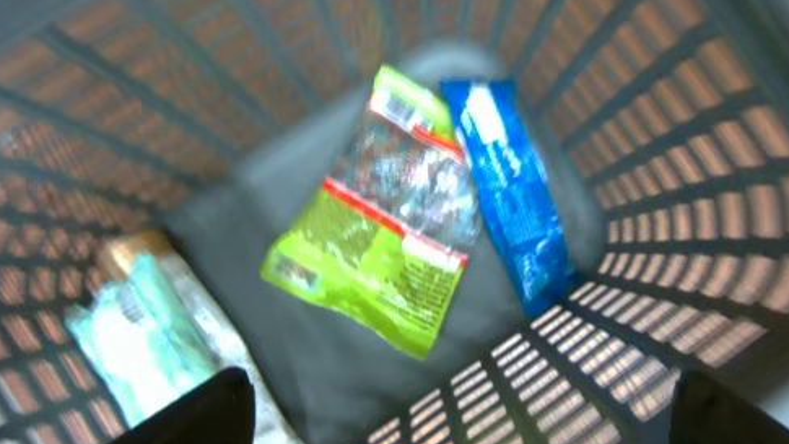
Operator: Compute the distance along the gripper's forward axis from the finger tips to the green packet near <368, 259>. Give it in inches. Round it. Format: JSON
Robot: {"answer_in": 11}
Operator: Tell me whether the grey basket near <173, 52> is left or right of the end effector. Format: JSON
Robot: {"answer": "left"}
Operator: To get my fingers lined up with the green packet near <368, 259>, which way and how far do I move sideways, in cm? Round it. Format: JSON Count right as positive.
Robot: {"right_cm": -7}
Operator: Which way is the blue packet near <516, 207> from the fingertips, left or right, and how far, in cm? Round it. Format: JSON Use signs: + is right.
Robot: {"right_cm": 5}
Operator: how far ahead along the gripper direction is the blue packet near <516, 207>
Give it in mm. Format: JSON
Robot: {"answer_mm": 306}
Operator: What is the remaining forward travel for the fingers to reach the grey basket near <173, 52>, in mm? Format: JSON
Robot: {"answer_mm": 214}
